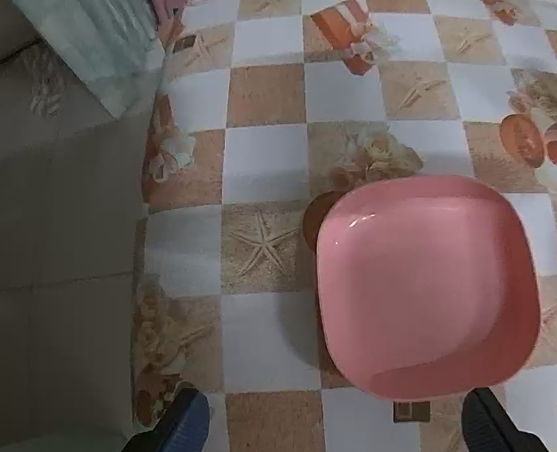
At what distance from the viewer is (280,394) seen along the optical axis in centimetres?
23.4

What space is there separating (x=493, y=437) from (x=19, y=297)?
3.797 ft

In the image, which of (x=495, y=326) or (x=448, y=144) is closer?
(x=495, y=326)

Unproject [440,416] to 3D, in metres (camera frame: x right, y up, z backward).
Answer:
(0.100, -0.118, -0.214)

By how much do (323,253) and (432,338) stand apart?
89 mm

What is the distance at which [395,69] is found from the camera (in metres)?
0.308

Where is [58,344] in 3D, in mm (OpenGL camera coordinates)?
(-559, -267, -854)

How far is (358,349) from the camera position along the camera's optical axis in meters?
0.237

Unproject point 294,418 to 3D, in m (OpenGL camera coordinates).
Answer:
(0.008, -0.119, -0.228)

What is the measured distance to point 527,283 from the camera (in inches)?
8.47

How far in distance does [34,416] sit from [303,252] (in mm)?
960

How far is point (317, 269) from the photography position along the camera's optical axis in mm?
259

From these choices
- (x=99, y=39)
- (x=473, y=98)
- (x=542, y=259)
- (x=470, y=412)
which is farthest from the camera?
(x=99, y=39)

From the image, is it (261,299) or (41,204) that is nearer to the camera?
(261,299)

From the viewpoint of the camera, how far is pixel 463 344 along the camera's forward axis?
227 millimetres

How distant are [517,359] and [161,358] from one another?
0.228m

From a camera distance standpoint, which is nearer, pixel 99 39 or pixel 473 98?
pixel 473 98

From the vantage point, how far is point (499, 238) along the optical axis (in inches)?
9.39

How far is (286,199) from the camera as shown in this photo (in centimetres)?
27.8

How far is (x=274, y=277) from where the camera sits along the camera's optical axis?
0.260 meters

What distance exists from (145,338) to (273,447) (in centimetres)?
11.4

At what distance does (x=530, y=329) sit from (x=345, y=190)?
0.155 metres

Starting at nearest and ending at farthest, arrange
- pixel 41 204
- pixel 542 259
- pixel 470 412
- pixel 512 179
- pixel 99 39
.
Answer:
pixel 470 412, pixel 542 259, pixel 512 179, pixel 99 39, pixel 41 204
